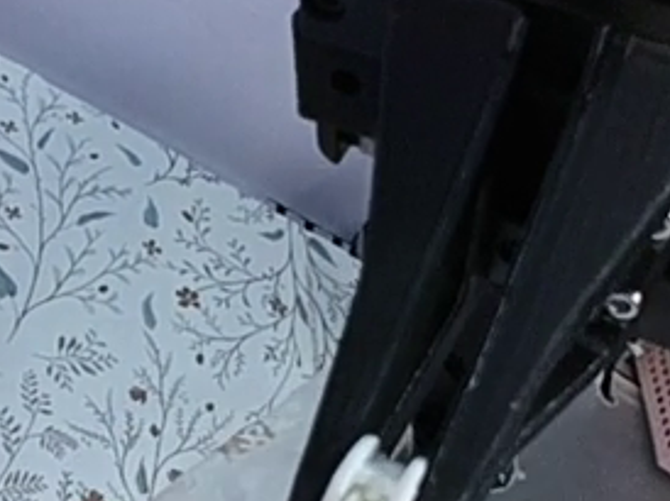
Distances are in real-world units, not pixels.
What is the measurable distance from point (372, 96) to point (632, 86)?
0.06 m

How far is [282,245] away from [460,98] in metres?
0.56

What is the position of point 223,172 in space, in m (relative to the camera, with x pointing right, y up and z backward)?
(-0.100, 0.071, -0.748)

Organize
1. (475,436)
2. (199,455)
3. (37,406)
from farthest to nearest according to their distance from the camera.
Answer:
(199,455)
(37,406)
(475,436)

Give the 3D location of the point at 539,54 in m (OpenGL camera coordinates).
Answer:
(0.031, 0.030, -0.123)

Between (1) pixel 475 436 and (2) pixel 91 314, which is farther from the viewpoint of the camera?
(2) pixel 91 314

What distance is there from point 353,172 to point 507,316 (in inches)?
25.53

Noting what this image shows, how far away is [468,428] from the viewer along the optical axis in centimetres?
9.8

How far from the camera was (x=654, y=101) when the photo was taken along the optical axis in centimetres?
10.4

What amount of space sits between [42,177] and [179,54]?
0.18 meters

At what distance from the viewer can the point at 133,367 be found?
49.8cm

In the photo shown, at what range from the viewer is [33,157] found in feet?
1.85

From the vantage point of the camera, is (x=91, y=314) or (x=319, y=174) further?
(x=319, y=174)

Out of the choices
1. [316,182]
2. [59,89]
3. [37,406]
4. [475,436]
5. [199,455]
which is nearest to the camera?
[475,436]

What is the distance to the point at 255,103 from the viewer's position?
70.4cm

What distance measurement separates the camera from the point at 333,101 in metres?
0.15

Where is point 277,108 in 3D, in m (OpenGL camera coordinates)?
(-0.048, 0.121, -0.705)

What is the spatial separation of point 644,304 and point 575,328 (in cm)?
5.0

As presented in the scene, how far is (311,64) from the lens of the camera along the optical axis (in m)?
0.15

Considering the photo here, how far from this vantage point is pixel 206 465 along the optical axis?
481 millimetres

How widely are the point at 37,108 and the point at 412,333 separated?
563 mm

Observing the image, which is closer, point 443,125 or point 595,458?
point 443,125

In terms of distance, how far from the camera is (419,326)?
0.11 m
